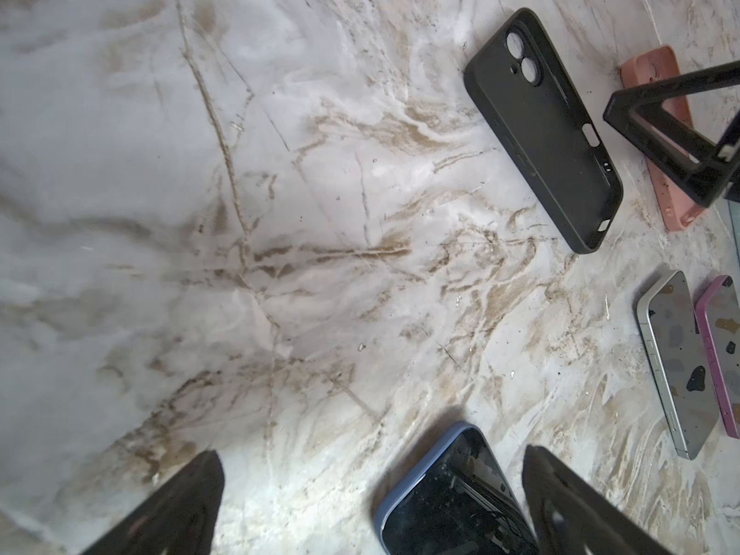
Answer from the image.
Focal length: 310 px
* **L/R of the silver-edged phone at (675,366) w.r.t. gripper:** right
* **L/R of the purple-edged phone at (729,355) w.r.t. gripper:** right
* **the purple-edged phone at (729,355) depth (from camera):** 30.4 cm
* **the silver-edged phone at (675,366) forward separation from the jaw tips along the gripper's pointing direction:** 14.2 cm
